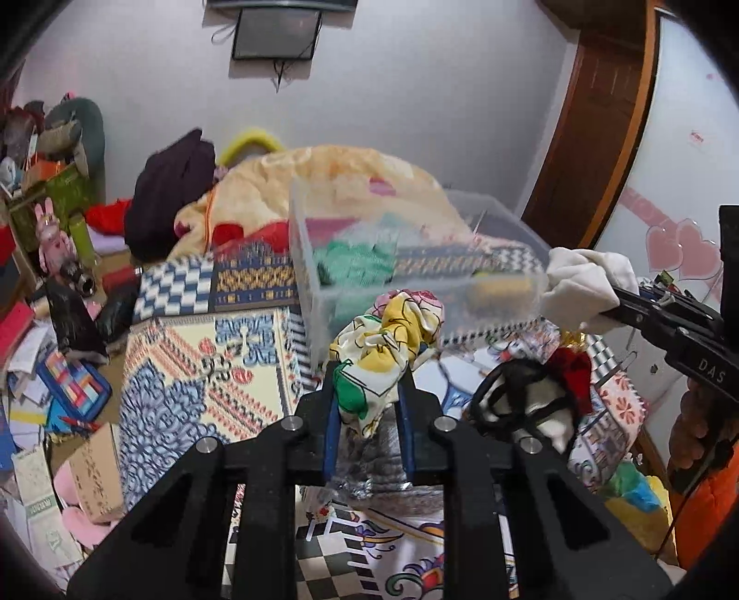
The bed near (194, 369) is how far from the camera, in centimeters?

Approx. 17.9 cm

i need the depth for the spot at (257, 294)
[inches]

Approx. 9.7 in

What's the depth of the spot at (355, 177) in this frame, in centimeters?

Approx. 75.0 cm

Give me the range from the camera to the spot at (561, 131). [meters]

Approx. 1.572 m

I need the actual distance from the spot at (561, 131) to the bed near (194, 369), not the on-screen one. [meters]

Approx. 2.554 m

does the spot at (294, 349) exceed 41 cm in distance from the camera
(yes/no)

No

